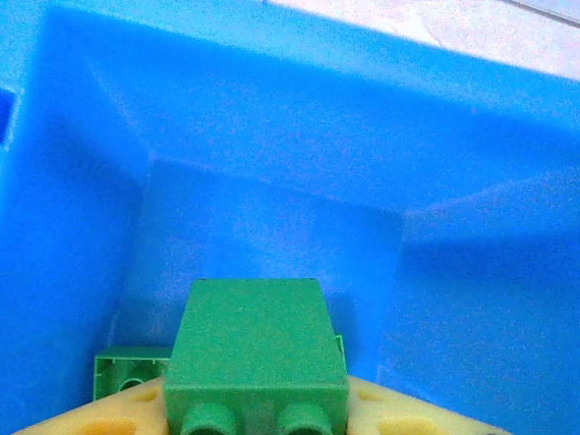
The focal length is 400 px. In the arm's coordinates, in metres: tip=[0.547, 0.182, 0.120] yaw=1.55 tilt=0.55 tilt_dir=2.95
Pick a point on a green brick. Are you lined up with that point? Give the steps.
Green brick: pixel (254, 346)
Where the gripper would land: (256, 396)
Gap right in the image ≈ -0.002 m
Gap up in the image ≈ 0.015 m
Image right, in the arm's axes = (cos(yaw), sin(yaw)) = (cos(1.55), sin(1.55)) = (0.021, 1.000)
Image up, in the arm's axes = (-sin(yaw), cos(yaw)) = (-1.000, 0.021)
Move = gap right * image right + gap up * image up = -0.002 * (0.021, 1.000) + 0.015 * (-1.000, 0.021) = (-0.015, -0.002) m
Goal = tip + move = (0.547, 0.182) + (-0.015, -0.002) = (0.532, 0.180) m
Distance to move = sqrt((-0.015)^2 + (-0.002)^2) = 0.015 m
Lined up (within 0.02 m)? 0.015 < 0.02, so yes
